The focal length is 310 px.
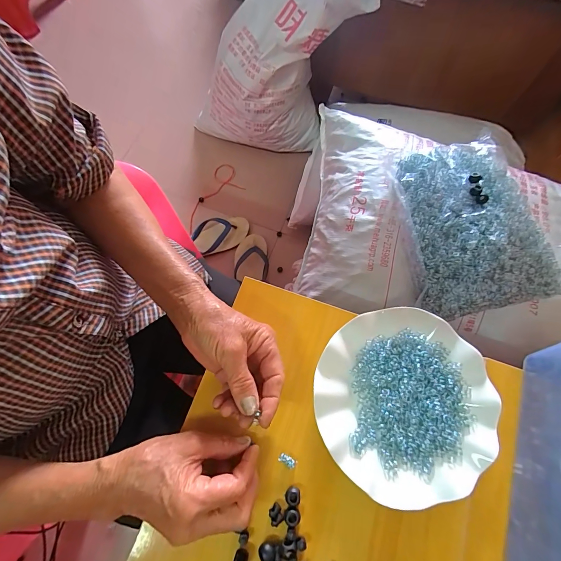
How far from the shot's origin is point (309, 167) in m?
0.94

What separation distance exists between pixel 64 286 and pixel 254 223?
0.71 meters

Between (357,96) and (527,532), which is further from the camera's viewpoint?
(357,96)

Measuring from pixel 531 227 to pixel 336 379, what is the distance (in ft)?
1.15

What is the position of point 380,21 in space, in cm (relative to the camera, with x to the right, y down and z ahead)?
(25.1, -65.3, 77.0)

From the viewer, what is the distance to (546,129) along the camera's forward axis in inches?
35.13

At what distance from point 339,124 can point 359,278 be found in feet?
1.03

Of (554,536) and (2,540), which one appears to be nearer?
(554,536)

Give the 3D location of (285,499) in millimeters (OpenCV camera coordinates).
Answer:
(5, 218, 314)

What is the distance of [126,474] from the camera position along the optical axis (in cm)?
26.6

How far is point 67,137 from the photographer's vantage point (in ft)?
0.91

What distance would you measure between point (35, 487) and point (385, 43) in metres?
1.10

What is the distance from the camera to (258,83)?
0.79 m

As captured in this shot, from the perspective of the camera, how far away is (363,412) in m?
0.33

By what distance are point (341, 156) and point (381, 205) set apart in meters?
0.15

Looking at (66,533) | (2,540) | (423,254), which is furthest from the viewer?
(66,533)

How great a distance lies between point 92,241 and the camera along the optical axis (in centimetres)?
35.8

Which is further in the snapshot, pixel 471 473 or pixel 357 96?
pixel 357 96

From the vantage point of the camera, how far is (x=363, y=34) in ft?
2.66

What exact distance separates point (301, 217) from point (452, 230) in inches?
19.83

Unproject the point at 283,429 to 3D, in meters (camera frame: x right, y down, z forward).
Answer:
(0.004, 0.158, 0.333)

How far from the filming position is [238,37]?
0.80 metres

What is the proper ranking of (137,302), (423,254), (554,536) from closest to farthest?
(554,536) < (137,302) < (423,254)
